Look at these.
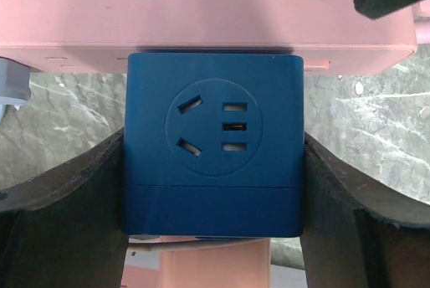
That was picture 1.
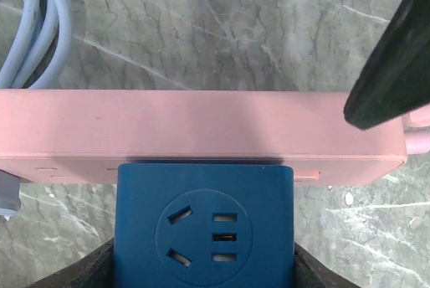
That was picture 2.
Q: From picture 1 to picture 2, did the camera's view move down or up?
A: up
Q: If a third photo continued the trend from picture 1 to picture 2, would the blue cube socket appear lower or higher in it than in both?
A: lower
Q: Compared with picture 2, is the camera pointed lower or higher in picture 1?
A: lower
